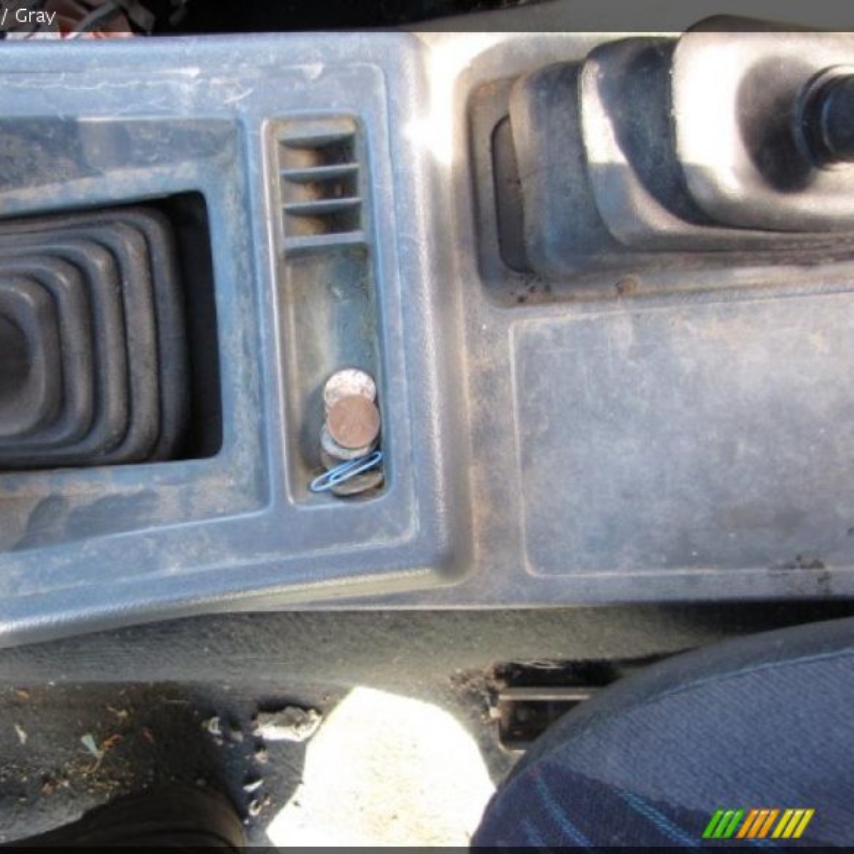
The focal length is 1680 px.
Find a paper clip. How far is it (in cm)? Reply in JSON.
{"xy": [345, 471], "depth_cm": 65.9}
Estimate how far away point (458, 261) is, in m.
0.695
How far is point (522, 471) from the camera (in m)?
0.690
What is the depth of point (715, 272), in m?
0.685
